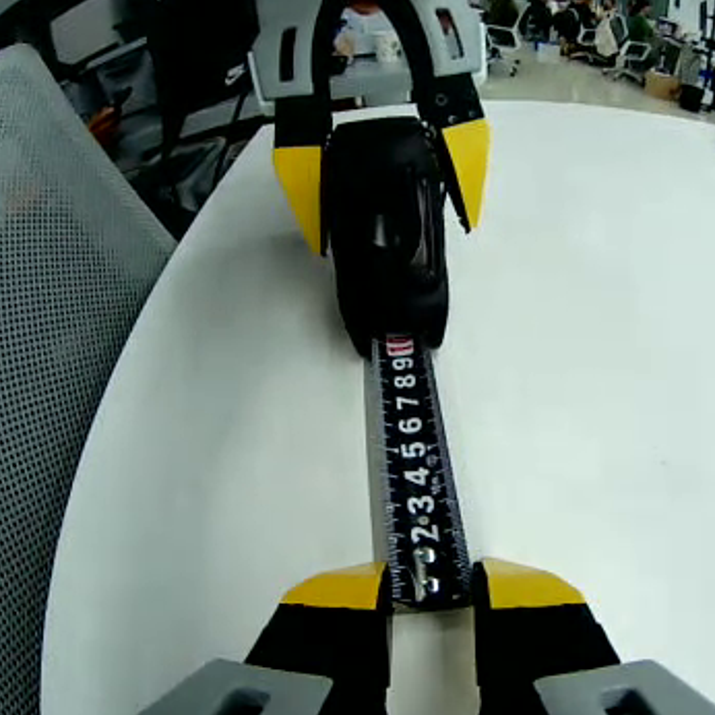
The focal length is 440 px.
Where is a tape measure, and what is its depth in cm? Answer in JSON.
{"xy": [428, 558], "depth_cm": 11.9}
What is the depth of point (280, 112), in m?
0.152
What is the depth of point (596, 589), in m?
0.116
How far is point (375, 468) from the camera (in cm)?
15.1
